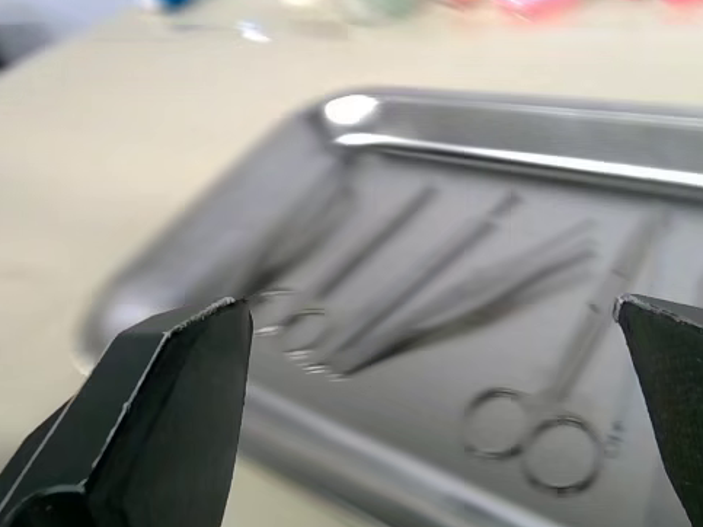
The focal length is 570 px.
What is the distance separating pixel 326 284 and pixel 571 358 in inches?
4.37

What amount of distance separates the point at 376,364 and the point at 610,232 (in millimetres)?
112

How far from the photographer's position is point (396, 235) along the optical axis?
274 millimetres

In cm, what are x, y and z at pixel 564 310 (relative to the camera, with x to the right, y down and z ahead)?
(8.1, 1.8, 21.3)

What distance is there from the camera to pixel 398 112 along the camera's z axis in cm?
31.6

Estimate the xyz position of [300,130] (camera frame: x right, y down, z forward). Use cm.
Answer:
(-2.9, -7.8, 33.6)

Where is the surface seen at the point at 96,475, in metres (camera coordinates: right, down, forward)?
(-0.025, 0.021, 0.056)

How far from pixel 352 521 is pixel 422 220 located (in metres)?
0.149

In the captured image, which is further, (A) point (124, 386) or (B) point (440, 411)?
(B) point (440, 411)

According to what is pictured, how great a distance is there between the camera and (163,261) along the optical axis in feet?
0.892

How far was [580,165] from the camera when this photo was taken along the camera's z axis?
0.260 metres

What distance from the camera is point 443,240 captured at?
0.857 ft

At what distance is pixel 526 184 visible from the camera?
0.274 meters

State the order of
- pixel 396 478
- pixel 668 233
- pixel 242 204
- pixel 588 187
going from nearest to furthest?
pixel 396 478 < pixel 668 233 < pixel 588 187 < pixel 242 204

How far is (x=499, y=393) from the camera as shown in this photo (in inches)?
7.65

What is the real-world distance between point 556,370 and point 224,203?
0.184m

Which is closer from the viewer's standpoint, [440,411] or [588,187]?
[440,411]

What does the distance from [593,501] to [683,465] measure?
0.092 meters

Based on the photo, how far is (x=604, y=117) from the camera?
24.7cm

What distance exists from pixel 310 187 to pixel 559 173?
130 mm

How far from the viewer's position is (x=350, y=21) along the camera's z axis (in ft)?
1.756

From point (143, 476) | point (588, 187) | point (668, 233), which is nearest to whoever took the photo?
point (143, 476)

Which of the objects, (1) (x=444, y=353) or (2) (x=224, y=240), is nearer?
(1) (x=444, y=353)
